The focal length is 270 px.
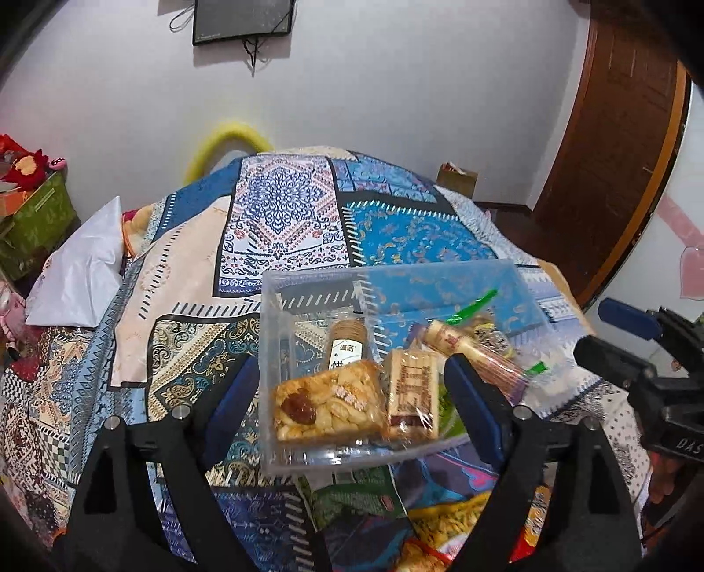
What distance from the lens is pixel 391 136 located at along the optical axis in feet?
3.980

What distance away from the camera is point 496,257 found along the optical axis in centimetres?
37.4

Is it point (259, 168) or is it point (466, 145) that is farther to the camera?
point (466, 145)

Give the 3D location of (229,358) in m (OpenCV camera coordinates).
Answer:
(-0.124, 0.075, 0.245)

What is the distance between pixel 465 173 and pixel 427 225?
0.955 metres

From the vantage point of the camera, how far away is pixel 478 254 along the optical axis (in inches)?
14.25

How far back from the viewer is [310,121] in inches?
41.68

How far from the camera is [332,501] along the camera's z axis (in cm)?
13.9

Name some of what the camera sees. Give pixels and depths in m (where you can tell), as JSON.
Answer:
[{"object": "clear plastic box", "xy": [395, 282]}, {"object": "nut brittle pack", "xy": [328, 407], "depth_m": 0.158}, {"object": "white pillow", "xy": [84, 273]}, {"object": "wooden door", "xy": [615, 145]}, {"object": "round biscuit roll", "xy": [348, 343], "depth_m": 0.223}, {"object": "long tube snack", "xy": [474, 352], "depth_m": 0.203}]

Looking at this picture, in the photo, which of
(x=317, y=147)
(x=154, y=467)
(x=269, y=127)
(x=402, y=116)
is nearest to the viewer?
(x=154, y=467)

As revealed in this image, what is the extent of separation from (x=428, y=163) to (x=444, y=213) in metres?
1.116

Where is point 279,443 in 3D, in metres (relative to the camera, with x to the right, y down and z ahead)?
(-0.047, 0.103, 0.148)

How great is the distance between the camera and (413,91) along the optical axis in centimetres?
104.4

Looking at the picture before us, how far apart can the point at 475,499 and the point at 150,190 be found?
1.526 meters

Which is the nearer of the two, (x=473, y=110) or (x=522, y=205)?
(x=473, y=110)

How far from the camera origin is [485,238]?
0.435 metres

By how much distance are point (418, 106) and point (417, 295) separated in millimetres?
1238

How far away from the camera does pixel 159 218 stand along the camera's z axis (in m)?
0.455
